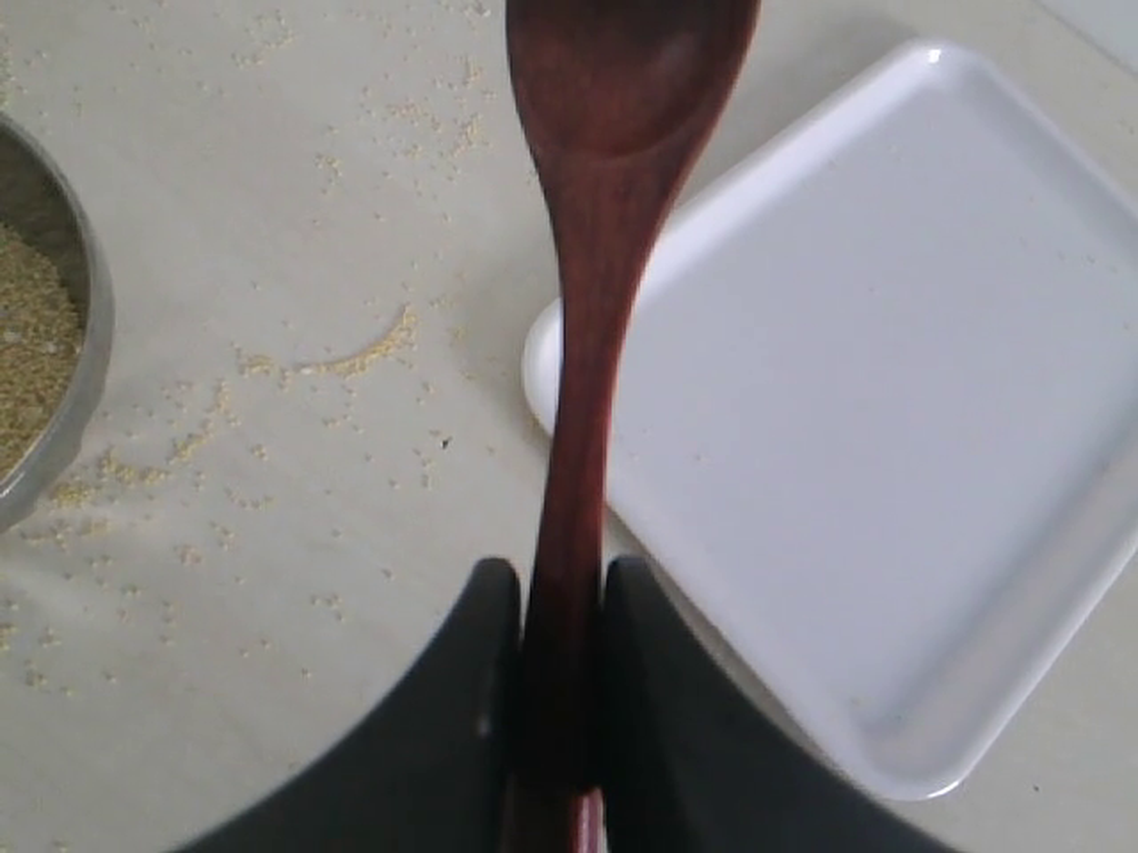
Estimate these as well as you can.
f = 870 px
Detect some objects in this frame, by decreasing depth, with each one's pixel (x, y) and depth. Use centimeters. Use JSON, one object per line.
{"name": "white plastic tray", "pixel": [875, 420], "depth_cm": 32.2}
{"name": "metal bowl", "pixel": [38, 201], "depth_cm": 22.9}

